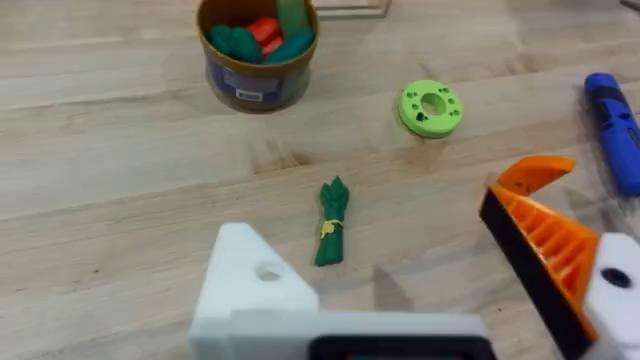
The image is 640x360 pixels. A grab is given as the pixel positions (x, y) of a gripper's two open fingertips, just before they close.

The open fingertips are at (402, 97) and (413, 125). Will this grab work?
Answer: No

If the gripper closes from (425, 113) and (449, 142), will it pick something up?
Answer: Yes

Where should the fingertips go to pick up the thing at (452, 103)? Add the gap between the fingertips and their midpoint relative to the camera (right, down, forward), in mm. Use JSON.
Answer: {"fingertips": [[429, 112], [459, 133]], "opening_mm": 51, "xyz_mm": [178, -85, 510]}

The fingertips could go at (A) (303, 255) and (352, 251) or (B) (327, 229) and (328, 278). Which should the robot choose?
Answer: A

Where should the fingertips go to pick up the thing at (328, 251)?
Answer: [[311, 221], [350, 226]]

